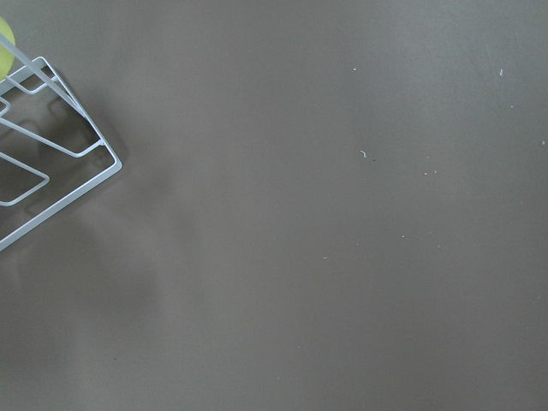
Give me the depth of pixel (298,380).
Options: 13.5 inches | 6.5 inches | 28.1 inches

13.5 inches

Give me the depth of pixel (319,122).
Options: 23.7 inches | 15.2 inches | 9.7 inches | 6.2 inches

15.2 inches

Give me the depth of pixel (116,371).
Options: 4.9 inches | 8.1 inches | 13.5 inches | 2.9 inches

13.5 inches

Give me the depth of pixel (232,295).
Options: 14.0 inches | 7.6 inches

14.0 inches

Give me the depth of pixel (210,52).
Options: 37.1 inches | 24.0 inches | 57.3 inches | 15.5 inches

15.5 inches

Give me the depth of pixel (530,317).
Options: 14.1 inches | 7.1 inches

14.1 inches

